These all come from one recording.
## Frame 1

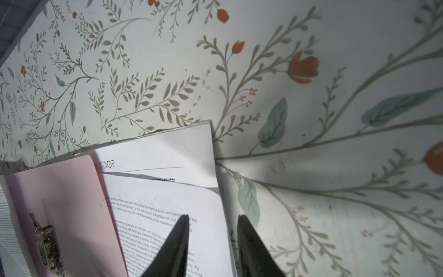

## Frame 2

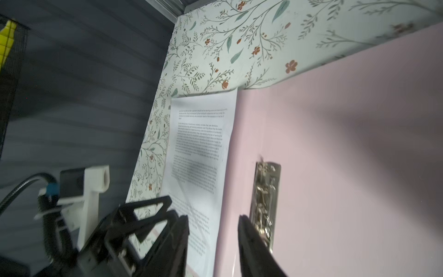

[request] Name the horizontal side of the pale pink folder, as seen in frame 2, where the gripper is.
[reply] Left
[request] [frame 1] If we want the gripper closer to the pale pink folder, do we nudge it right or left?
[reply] Left
